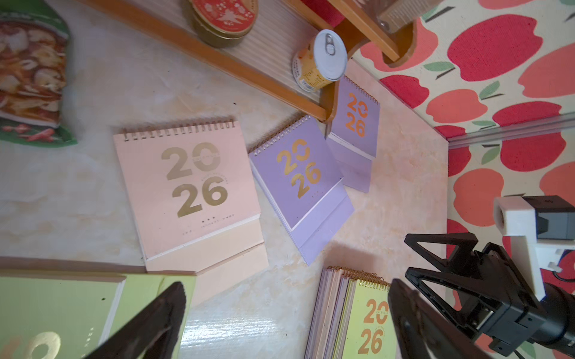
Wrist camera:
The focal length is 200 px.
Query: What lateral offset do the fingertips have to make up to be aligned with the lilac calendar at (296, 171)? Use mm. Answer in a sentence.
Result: Centering the tool tip on the lilac calendar at (296, 171) calls for a sideways translation of 23 millimetres to the right.
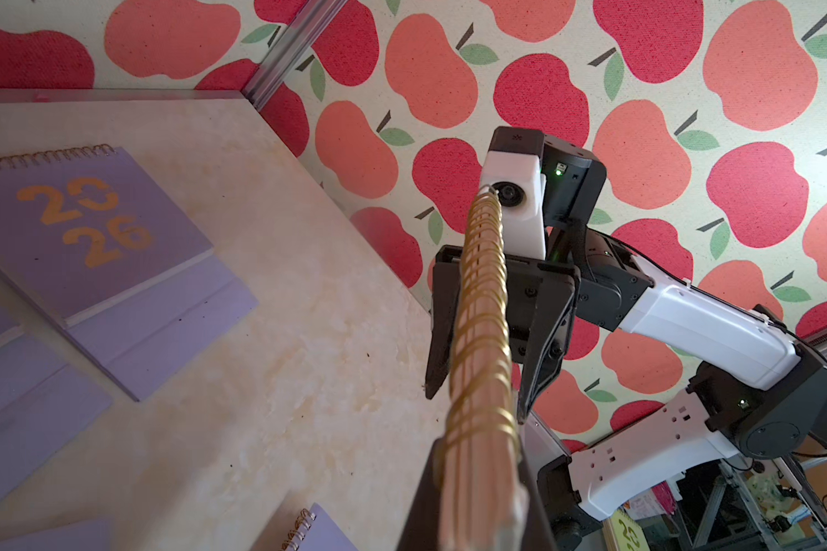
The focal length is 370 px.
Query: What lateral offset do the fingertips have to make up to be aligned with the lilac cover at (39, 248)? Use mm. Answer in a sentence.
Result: Centering the tool tip on the lilac cover at (39, 248) calls for a sideways translation of 336 millimetres to the left.
